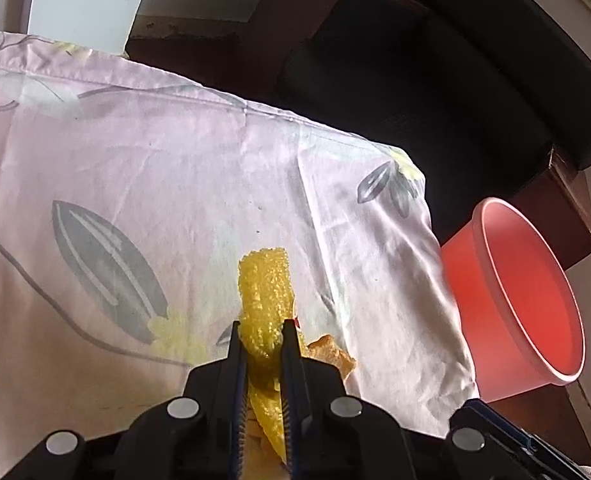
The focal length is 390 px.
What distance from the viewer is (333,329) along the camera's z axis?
9.51 inches

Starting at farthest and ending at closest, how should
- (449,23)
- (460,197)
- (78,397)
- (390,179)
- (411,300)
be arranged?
(449,23), (460,197), (390,179), (411,300), (78,397)

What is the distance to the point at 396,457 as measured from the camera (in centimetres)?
6.4

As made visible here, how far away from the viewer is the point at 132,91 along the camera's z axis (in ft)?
0.80

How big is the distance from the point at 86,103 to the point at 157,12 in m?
1.10

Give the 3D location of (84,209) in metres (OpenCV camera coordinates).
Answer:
(-0.114, -0.016, 0.191)

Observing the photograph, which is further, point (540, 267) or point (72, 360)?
point (540, 267)

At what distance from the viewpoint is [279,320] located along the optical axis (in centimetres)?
12.6

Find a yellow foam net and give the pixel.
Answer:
(265, 295)

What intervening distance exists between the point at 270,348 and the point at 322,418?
0.132ft

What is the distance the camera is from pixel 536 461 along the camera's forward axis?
15.0cm

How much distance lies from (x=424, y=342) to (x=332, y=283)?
0.285ft

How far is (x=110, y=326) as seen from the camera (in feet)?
0.56

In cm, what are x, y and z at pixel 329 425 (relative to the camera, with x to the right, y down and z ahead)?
(0.8, 4.0, 7.8)

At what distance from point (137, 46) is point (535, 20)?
1252 mm

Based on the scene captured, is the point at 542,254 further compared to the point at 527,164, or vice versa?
the point at 527,164

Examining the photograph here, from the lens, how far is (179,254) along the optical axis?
0.697 feet

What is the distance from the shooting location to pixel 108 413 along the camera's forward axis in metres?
0.15
